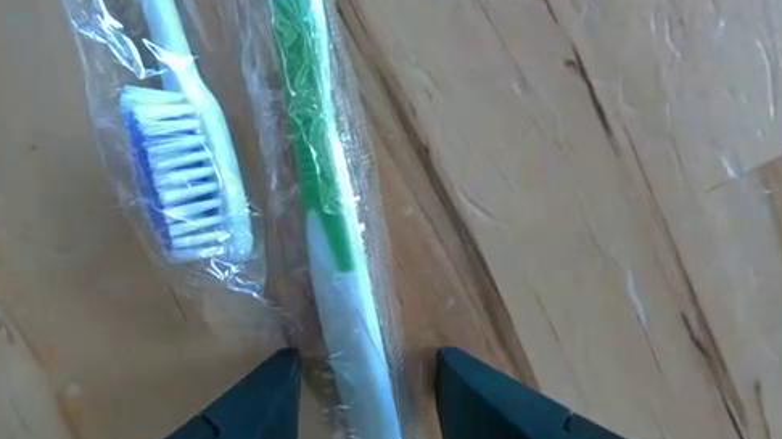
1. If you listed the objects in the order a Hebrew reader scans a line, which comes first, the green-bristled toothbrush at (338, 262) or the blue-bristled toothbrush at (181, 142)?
the green-bristled toothbrush
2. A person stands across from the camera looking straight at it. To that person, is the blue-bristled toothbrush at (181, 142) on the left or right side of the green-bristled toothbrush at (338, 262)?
right
